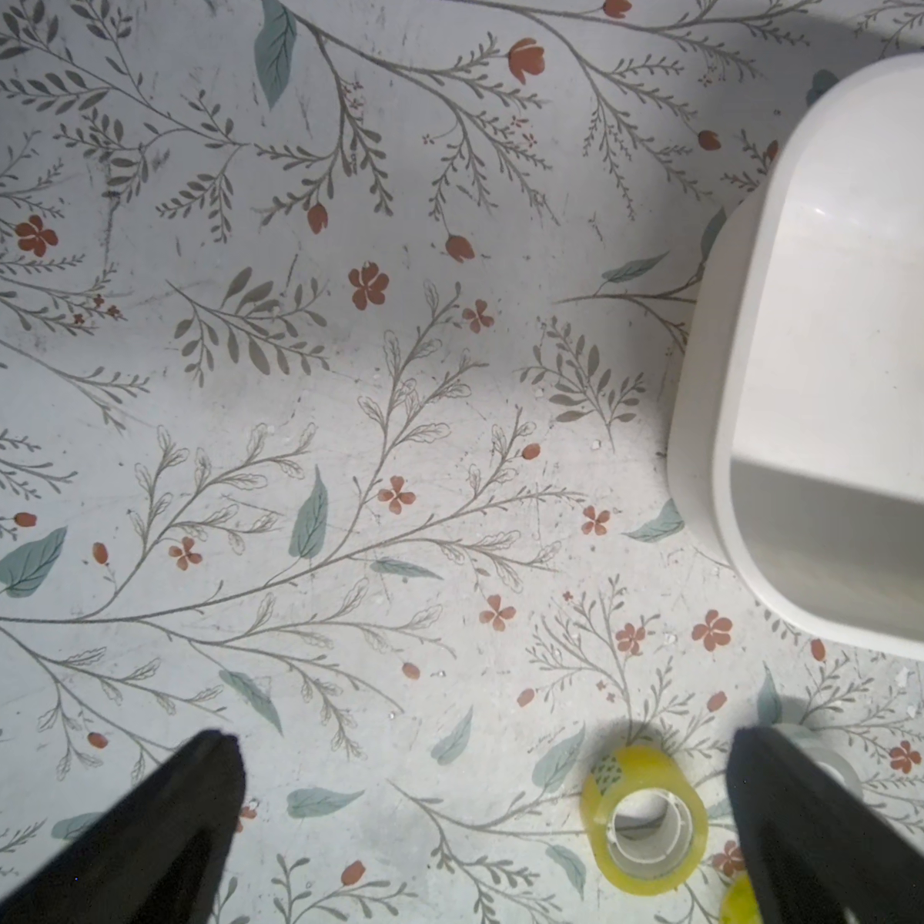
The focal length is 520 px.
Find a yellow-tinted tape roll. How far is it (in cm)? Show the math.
Position in the image: (646, 864)
Opposite edges: (592, 848), (694, 792)
Apparent size = sqrt((694 - 592)^2 + (848 - 792)^2) = 116 px
True size: about 4.7 cm
Distance from the camera = focal length * true size / apparent size = 520 * 4.7 / 116 = 21.1 cm
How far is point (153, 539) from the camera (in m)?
0.210
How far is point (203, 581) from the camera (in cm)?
21.2
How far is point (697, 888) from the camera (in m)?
0.232
